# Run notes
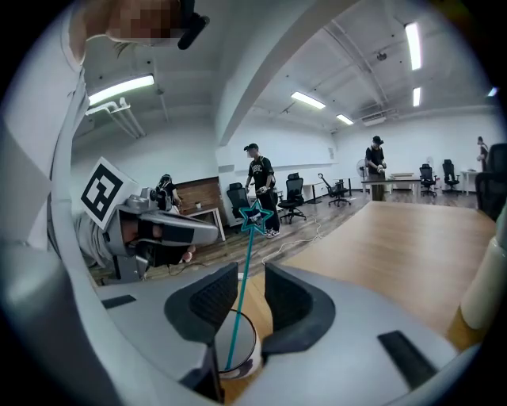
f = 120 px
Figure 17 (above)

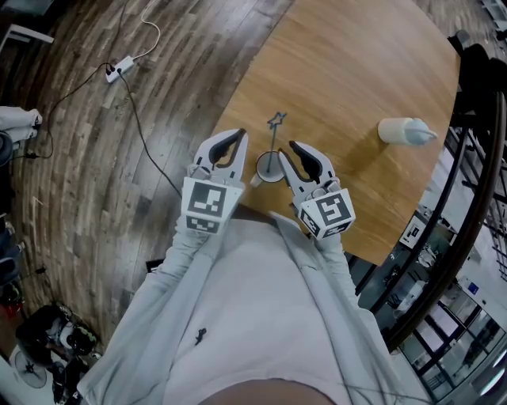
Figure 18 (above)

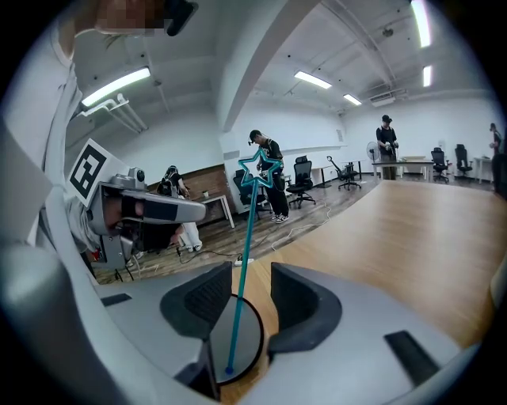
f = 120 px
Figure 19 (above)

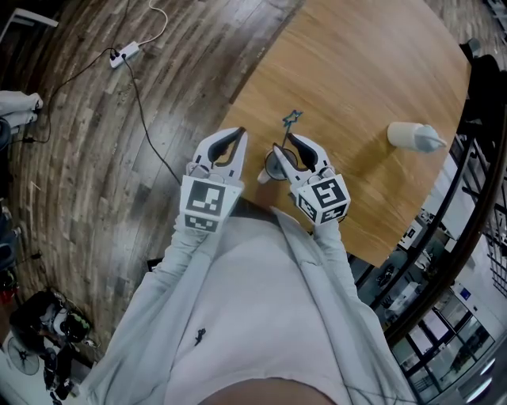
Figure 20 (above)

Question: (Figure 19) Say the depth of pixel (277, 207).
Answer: 2.19 m

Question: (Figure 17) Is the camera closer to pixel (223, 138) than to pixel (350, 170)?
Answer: yes

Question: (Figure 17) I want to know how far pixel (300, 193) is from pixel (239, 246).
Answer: 1.83 m

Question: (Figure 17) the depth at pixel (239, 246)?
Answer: 2.01 m

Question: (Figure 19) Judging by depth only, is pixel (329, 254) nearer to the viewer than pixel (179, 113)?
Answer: yes

